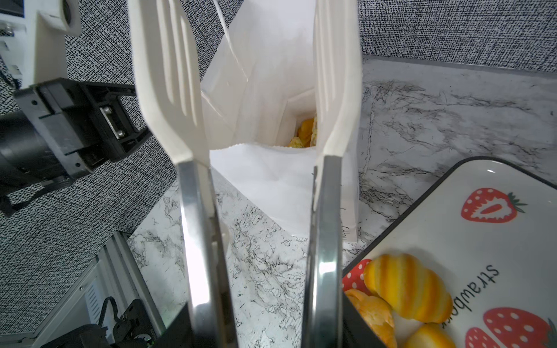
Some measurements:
Query: My fingers vs the strawberry-printed tray seen at <497, 241>: how far apart, left to right? Reply in plain English.
Result: 12 inches right to line up with the strawberry-printed tray seen at <497, 241>.
Query: Going 2 inches along the direction the fingers point: short of the white paper bag seen at <271, 180> still? Write 1 for yes and 0 for no.
Result: 1
Query: How far ahead of the fingertips is the strawberry-printed tray seen at <497, 241>, measured along the gripper's pointing direction? Tell me briefly.
Result: About 5 inches.
